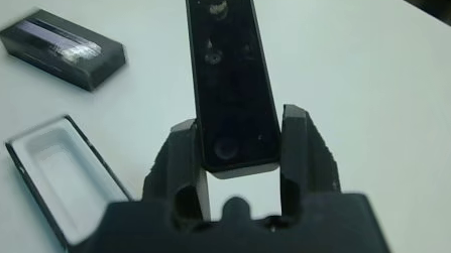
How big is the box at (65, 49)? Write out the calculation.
Real size ≈ 11.3 cm
Endpoints: (10, 25), (114, 71)
Size in the image = sqrt((114 - 10)^2 + (71 - 25)^2) = 114 px
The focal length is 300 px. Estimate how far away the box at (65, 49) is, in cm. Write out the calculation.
Depth = focal length * real size / size in the image = 300 * 11.3 / 114 = 29.7 cm
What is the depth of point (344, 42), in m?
0.418
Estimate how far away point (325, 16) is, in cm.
45.5
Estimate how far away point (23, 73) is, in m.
0.298
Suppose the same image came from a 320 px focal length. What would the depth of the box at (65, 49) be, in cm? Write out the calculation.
Depth = focal length * real size / size in the image = 320 * 11.3 / 114 = 31.7 cm
